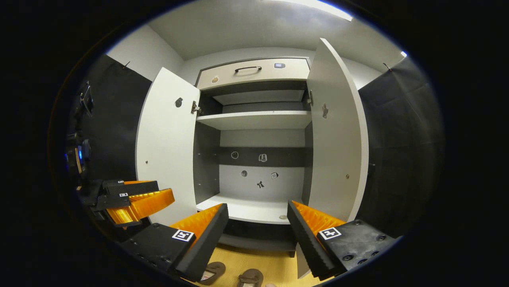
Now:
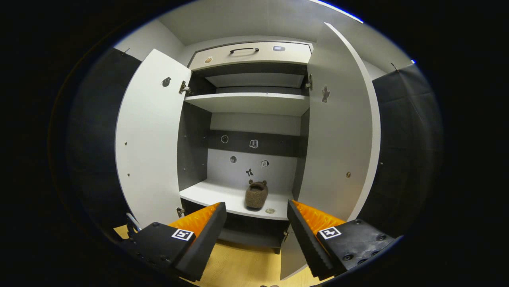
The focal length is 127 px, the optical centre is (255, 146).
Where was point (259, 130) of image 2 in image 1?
[267, 145]
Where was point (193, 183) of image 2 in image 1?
[208, 196]
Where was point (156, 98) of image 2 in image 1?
[171, 118]
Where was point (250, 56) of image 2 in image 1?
[254, 75]
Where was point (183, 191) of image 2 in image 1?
[199, 204]
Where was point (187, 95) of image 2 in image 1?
[198, 114]
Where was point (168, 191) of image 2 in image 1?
[186, 205]
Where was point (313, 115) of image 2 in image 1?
[316, 127]
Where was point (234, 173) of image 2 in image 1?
[246, 186]
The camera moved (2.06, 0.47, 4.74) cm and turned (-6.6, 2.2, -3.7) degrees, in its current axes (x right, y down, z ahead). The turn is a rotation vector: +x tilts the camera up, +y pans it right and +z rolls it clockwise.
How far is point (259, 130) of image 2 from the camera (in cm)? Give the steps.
In image 1: (267, 145)
Lens distortion: small
With the camera's turn undone = (267, 145) rotated by (6.6, -2.2, 3.7) degrees = (263, 131)
Shift in x = 263 - 259 = 4 px, too small to triangulate
Depth ≈ 65.8 cm
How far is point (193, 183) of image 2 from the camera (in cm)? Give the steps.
In image 1: (208, 196)
Lens distortion: too large to triangulate
Depth ≈ 57.3 cm
